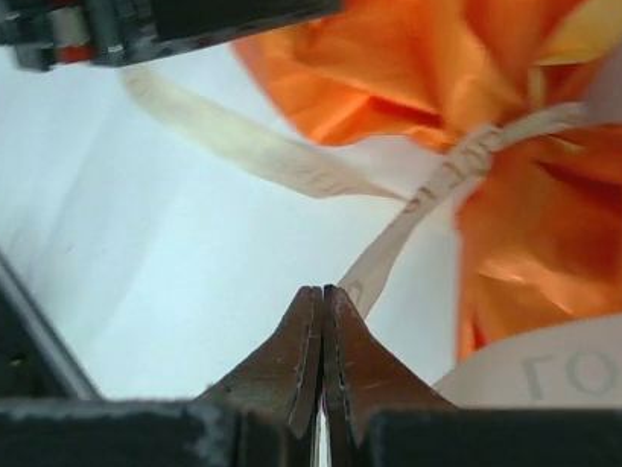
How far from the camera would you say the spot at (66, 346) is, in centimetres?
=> ~39.6 centimetres.
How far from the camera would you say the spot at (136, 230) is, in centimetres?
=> ~36.9 centimetres.
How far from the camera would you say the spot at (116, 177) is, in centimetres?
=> ~38.5 centimetres.
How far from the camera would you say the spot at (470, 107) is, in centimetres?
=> ~22.0 centimetres.
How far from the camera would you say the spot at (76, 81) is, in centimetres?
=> ~42.2 centimetres.
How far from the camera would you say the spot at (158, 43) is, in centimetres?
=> ~16.6 centimetres.
